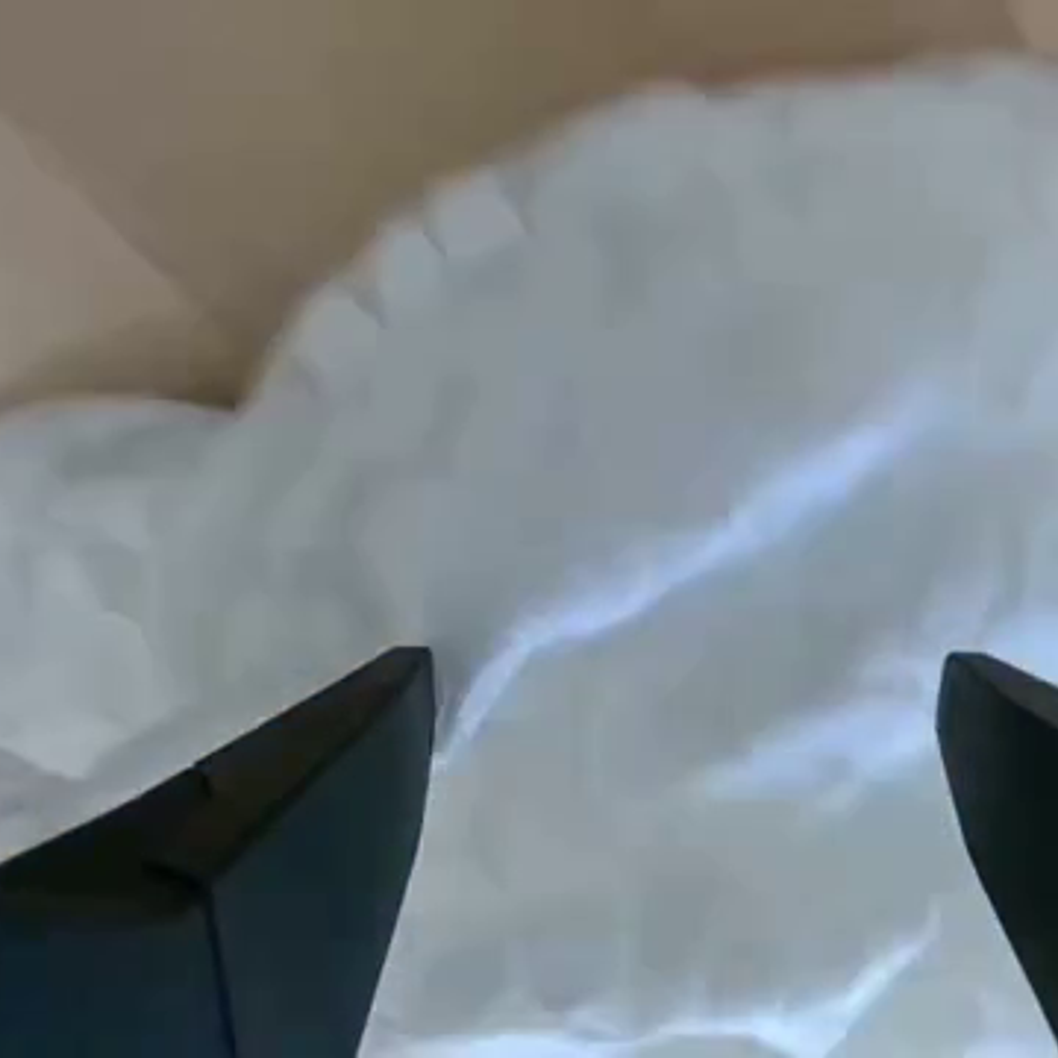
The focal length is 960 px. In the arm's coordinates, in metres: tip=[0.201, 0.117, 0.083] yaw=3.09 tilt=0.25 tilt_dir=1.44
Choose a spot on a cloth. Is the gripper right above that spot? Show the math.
Cloth: pixel (789, 442)
Where the gripper would land: (681, 429)
Gap right in the picture: about 0.018 m
Gap up in the picture: about -0.002 m
Picture right, in the arm's axes = (cos(yaw), sin(yaw)) = (cos(3.09), sin(3.09)) = (-0.999, 0.052)
Picture up, in the arm's axes = (-sin(yaw), cos(yaw)) = (-0.052, -0.999)
Move = gap right * picture right + gap up * picture up = 0.018 * (-0.999, 0.052) + (-0.002) * (-0.052, -0.999) = (-0.018, 0.003) m
Goal = tip + move = (0.201, 0.117) + (-0.018, 0.003) = (0.183, 0.120) m
Distance to move = sqrt((-0.018)^2 + 0.003^2) = 0.018 m
Lined up (within 0.02 m)? 0.018 < 0.02, so yes
